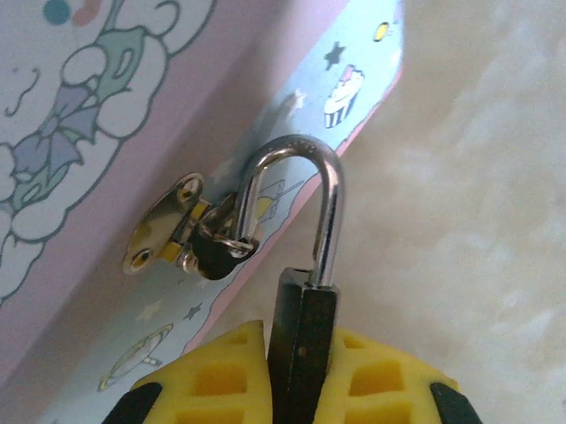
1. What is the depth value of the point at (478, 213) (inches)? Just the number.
5
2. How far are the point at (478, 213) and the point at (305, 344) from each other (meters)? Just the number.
0.10
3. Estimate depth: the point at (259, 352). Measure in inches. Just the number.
3
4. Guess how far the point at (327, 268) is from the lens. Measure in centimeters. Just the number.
7
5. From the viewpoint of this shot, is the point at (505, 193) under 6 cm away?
No
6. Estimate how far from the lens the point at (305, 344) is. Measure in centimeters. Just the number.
7
